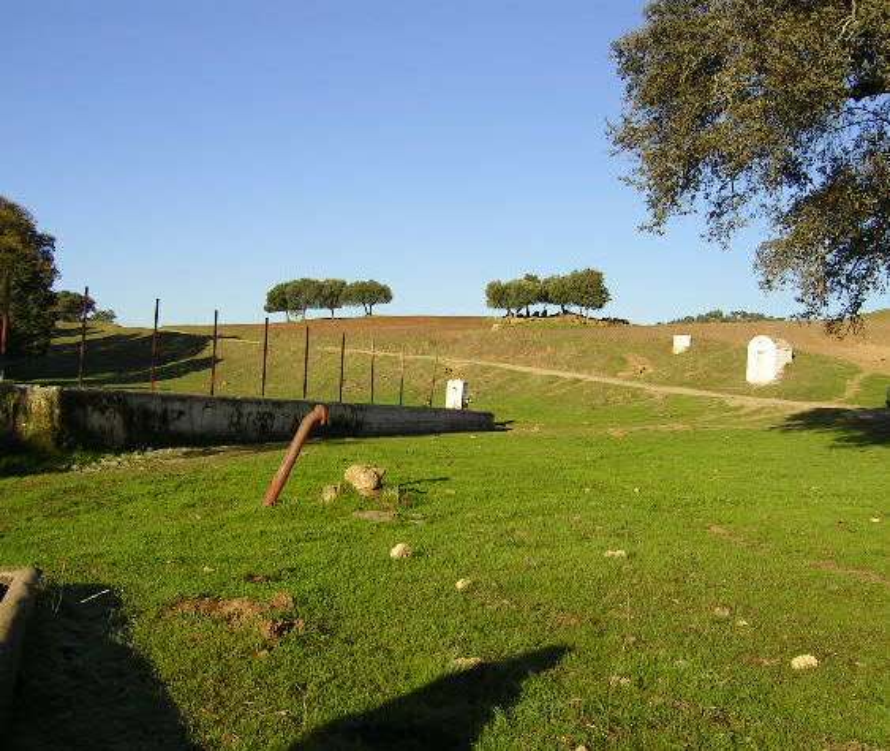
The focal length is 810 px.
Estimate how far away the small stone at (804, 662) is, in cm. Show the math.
Edge pixels: (790, 664), (818, 660)
Physical size ≈ 21.9 cm
Size in the image = √((818 - 790)² + (664 - 660)²) = 28 px
Distance = focal length · physical size / size in the image = 810 · 21.9 / 28 = 633.5 cm
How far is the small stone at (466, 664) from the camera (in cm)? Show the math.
Edge pixels: (452, 663), (483, 662)
Physical size ≈ 21.7 cm
Size in the image = √((483 - 452)² + (663 - 662)²) = 31 px
Distance = focal length · physical size / size in the image = 810 · 21.7 / 31 = 567.0 cm
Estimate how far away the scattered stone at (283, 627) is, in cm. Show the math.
Edge pixels: (261, 632), (304, 623)
Physical size ≈ 34.4 cm
Size in the image = √((304 - 261)² + (632 - 623)²) = 44 px
Distance = focal length · physical size / size in the image = 810 · 34.4 / 44 = 633.3 cm
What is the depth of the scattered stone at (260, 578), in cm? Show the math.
Edge pixels: (242, 578), (273, 578)
Physical size ≈ 31.0 cm
Size in the image = 273 - 242 = 31 px
Distance = focal length · physical size / size in the image = 810 · 31.0 / 31 = 810.0 cm
